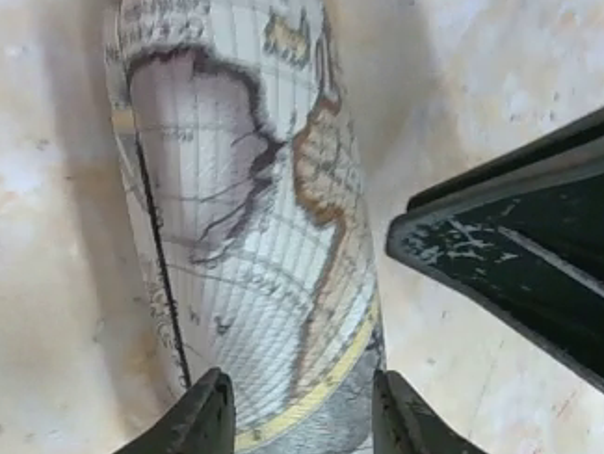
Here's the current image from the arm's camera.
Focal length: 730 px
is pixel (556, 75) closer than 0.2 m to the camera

no

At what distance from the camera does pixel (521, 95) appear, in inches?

Estimated at 11 in.

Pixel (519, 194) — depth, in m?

Looks like 0.18 m.

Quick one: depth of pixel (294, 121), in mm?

Roughly 172 mm.

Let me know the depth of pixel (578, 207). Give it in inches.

Pixel (578, 207) sits about 7 in away.

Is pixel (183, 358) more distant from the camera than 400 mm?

no

